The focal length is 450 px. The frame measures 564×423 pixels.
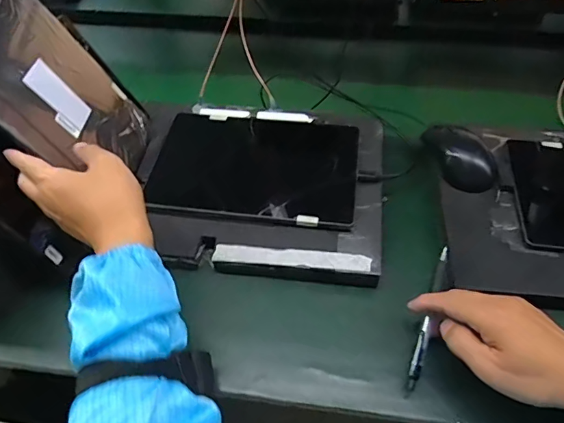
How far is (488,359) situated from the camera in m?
0.368

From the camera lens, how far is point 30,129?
43.6 cm

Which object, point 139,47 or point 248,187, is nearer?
point 248,187

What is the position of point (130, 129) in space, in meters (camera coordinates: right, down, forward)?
(-0.194, -0.104, 0.572)

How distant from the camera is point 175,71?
0.991 metres

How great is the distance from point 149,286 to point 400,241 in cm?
33.1

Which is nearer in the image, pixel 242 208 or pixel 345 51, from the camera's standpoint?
pixel 242 208

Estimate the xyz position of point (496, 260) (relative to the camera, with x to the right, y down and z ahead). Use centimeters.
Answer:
(23.1, 5.3, 48.3)

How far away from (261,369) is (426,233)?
0.268 metres

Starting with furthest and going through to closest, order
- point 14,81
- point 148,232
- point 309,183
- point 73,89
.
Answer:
point 309,183 → point 73,89 → point 14,81 → point 148,232

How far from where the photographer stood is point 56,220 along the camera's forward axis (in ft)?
1.348

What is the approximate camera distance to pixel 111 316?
321 mm

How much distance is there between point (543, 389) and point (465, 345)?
0.063m

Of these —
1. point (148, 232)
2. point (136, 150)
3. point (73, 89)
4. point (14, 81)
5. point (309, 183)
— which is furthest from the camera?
point (309, 183)

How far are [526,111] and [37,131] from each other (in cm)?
67.7

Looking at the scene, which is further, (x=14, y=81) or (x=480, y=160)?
(x=480, y=160)

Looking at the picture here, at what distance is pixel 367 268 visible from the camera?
48.2 centimetres

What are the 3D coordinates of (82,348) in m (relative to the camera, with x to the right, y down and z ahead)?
(-0.140, 0.096, 0.315)

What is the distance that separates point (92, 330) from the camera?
1.051ft

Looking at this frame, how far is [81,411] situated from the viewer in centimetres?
30.2

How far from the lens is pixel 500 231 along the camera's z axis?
1.643 ft

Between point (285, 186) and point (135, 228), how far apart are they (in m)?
0.441

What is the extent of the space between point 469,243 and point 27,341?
481mm
